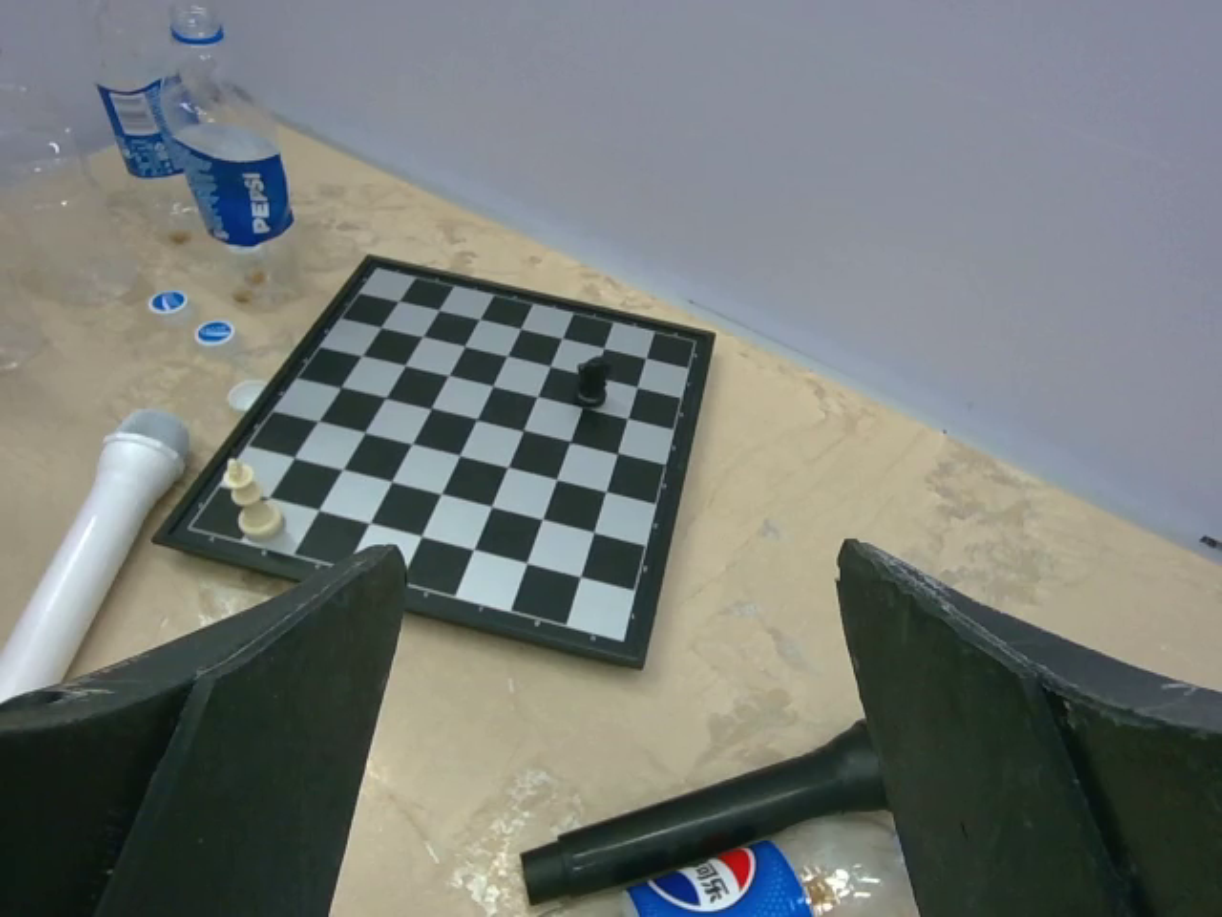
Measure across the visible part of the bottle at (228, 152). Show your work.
Actual size ≈ 7.0 cm
Endpoints: (186, 170), (276, 133)
Size in the image = √((276 - 186)² + (170 - 133)²) = 97 px
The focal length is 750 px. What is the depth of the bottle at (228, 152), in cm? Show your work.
Depth = focal length · actual size / size in the image = 750 · 7.0 / 97 = 54.1 cm
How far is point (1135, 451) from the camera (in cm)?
59.2
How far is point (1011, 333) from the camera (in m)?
0.585
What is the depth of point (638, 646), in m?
0.455
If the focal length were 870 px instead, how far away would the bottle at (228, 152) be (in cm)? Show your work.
Depth = focal length · actual size / size in the image = 870 · 7.0 / 97 = 62.8 cm
